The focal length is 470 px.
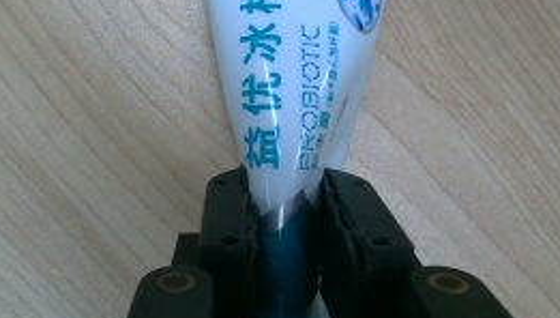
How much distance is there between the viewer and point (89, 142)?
0.111 metres

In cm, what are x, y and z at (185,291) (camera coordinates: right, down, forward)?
(-1.4, 1.9, 6.6)

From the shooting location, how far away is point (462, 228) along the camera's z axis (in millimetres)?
124

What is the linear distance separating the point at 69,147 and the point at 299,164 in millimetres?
59

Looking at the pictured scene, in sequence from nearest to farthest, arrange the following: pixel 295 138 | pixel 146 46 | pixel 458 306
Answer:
pixel 458 306
pixel 295 138
pixel 146 46

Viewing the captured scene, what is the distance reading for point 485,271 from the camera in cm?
12.6

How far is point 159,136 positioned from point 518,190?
93 mm

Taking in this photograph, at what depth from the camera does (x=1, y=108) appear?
4.24 inches

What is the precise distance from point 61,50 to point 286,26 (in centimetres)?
5.9

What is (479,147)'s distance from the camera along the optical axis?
124mm

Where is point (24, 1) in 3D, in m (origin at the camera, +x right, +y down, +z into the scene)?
(-0.061, -0.037, 0.108)

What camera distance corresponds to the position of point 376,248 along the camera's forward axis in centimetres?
7.3

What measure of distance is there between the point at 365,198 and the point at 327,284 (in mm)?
18

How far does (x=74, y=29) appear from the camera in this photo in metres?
0.109

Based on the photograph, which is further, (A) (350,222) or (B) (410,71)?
(B) (410,71)

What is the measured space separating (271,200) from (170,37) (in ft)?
0.167

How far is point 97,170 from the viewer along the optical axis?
111mm

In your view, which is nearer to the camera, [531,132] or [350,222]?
[350,222]

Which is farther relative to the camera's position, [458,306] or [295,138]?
[295,138]

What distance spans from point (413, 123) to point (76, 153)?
0.276ft

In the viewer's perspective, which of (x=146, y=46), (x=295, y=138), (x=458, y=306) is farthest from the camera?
(x=146, y=46)

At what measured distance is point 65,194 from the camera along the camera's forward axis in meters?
0.110

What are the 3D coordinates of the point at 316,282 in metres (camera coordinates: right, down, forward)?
(0.007, 0.024, 0.091)
